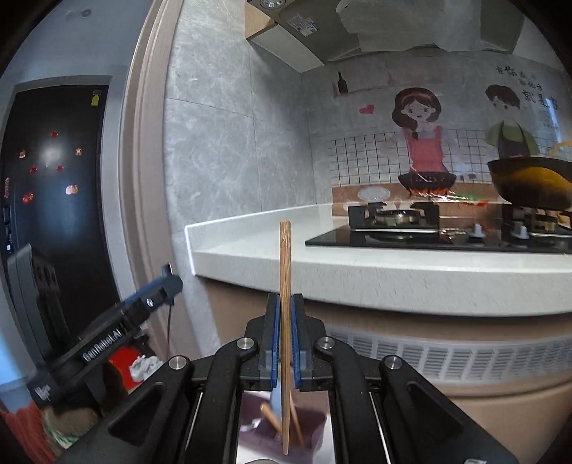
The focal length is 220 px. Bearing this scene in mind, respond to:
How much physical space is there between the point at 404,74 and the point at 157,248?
3.102ft

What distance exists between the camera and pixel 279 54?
24.12 inches

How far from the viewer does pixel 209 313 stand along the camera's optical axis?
0.47 metres

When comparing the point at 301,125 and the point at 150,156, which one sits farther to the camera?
the point at 301,125

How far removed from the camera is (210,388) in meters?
0.05

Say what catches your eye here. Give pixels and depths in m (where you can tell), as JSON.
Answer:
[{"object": "black gas stove", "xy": [411, 228]}, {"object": "purple holder", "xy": [314, 424], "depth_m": 0.238}, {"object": "wooden chopstick", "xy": [285, 271]}, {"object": "white countertop", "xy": [357, 264], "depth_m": 0.236}, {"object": "dark fridge door", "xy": [53, 178]}]

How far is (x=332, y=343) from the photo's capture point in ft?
0.25

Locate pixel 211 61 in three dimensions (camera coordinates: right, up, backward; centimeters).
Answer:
(-19.3, 47.4, -40.4)

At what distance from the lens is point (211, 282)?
17.72 inches

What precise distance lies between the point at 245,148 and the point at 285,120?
25.1cm

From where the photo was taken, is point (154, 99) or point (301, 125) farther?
point (301, 125)

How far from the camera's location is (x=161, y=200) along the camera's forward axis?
14.00 inches

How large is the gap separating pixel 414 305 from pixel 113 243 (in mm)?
1760

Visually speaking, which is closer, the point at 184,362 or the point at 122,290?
the point at 184,362

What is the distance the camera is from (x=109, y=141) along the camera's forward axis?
111.2 centimetres

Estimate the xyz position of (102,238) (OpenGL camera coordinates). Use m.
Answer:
(-1.366, 0.029, -1.225)

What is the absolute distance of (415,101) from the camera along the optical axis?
0.56 meters

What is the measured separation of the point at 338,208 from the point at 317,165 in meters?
0.20
